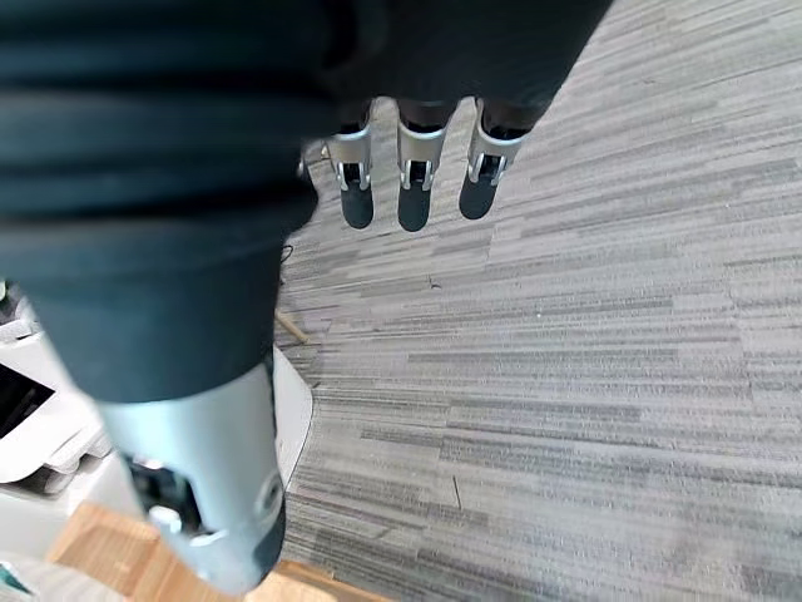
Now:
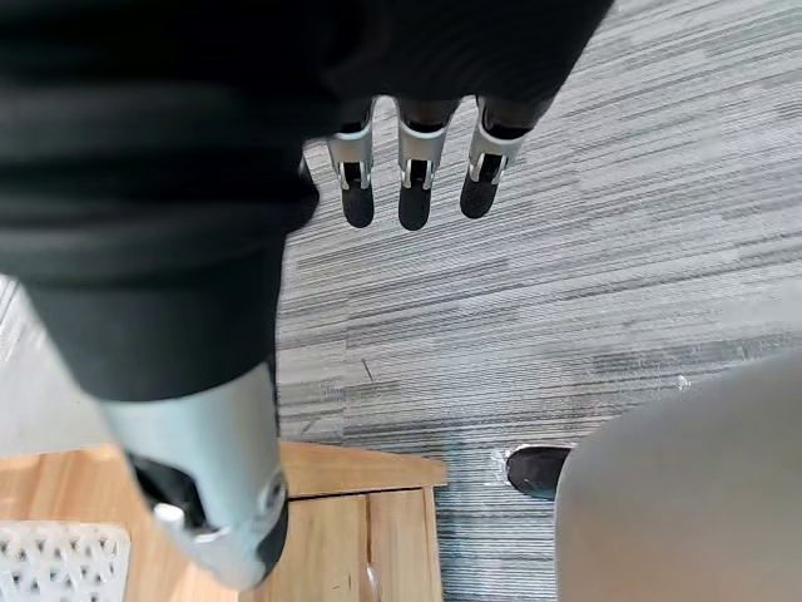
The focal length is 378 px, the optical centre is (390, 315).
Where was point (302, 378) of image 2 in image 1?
[388, 476]
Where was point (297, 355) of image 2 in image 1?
[389, 450]
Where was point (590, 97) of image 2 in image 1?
[763, 248]
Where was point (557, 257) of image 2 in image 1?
[704, 424]
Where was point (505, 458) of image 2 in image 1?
out of view
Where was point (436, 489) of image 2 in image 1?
out of view
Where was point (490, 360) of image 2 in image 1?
[604, 527]
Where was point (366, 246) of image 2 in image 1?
[479, 355]
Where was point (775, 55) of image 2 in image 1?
out of view
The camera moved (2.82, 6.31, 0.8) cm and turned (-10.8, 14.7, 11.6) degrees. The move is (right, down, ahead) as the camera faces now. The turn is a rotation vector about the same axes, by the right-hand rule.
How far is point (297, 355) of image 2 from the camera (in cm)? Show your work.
Match in image 1: (389, 450)
Lens distortion: small
With the camera's turn undone = (389, 450) rotated by (10.8, -14.7, -11.6) degrees = (313, 384)
Parallax in y = 384 - 355 = 29 px
Pixels from centre = 384 - 315 = 69 px
Depth = (focal length × move down - pixels from centre × move ahead) / parallax = (378 × 6.31 - 69 × 0.8) / 29 = (2385.18 - 55.2) / 29 = 2329.98 / 29 = 80.3 cm
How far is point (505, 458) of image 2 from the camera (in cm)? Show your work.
Match in image 1: out of view, so can't triangulate
Estimated depth ≈ 59.9 cm
